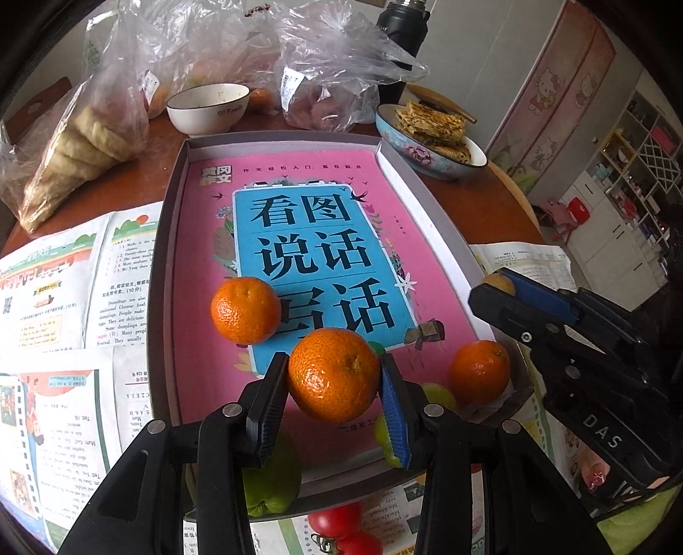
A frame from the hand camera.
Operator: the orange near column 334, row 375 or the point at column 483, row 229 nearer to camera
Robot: orange near column 334, row 375
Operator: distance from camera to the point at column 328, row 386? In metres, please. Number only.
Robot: 0.095
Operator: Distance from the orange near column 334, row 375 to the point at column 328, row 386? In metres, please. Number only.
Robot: 0.005
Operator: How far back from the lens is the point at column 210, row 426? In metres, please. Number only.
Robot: 0.067
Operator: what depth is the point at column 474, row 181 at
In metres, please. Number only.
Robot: 0.370
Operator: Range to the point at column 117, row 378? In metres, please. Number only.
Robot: 0.121
